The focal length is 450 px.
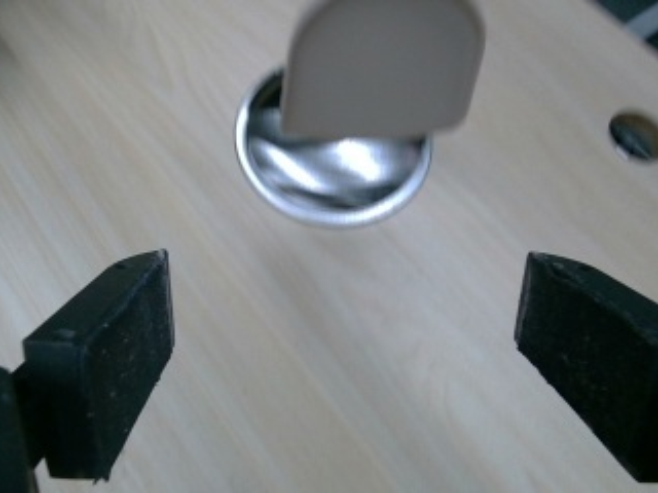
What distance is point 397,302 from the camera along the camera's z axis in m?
0.297

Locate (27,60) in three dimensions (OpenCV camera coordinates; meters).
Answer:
(-0.235, -0.145, 0.334)

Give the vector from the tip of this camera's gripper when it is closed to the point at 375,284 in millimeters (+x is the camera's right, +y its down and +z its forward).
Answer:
(28, 19, 188)

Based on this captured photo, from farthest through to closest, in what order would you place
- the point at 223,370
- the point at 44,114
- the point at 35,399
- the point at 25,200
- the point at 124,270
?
the point at 44,114 → the point at 25,200 → the point at 223,370 → the point at 124,270 → the point at 35,399

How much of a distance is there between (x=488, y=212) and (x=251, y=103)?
19.1 centimetres

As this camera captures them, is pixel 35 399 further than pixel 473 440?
No

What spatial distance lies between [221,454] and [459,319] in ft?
0.558

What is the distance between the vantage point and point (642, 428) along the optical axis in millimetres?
70

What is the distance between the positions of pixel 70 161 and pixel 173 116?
0.080 meters

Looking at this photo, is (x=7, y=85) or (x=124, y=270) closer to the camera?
(x=124, y=270)

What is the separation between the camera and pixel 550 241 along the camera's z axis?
1.071 feet

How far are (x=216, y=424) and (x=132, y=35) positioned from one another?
0.304m

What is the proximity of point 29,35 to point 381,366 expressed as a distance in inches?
14.57

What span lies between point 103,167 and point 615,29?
446mm

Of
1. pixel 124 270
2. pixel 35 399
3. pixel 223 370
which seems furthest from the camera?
pixel 223 370

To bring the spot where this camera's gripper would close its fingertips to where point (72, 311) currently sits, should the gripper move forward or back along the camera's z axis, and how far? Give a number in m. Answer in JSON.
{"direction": "back", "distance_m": 0.043}

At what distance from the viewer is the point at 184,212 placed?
0.303 m

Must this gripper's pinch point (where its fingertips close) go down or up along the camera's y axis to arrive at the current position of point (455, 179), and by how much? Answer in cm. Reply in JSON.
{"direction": "up", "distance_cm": 5.6}

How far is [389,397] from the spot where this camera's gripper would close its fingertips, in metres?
0.187

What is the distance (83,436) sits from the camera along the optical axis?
6.5 cm

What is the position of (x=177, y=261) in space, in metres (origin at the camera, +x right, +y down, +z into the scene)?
(-0.100, 0.010, 0.291)

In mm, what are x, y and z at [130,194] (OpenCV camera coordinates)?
(-138, -37, 304)

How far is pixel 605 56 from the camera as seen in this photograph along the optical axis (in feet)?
1.292

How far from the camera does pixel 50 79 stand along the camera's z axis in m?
0.330

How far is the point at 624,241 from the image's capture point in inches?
13.11

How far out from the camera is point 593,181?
34.8 centimetres

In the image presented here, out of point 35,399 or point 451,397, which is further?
point 451,397
